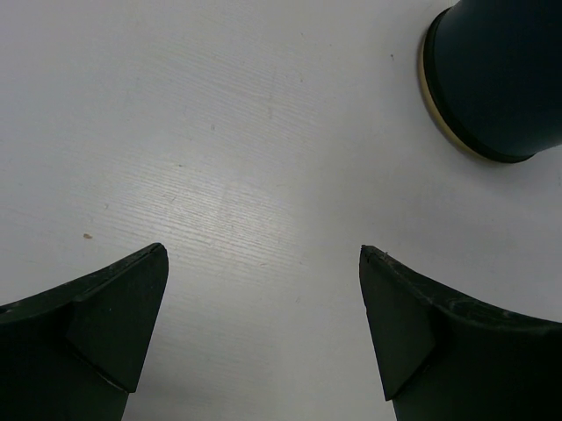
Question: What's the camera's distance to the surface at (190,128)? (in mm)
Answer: 336 mm

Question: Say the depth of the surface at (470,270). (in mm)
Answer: 417 mm

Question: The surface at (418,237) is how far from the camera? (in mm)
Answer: 401 mm

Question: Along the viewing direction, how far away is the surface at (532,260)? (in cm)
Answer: 45.4 cm

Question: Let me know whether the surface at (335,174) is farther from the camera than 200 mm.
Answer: yes

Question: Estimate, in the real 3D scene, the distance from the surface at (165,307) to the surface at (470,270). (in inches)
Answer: 13.9 in

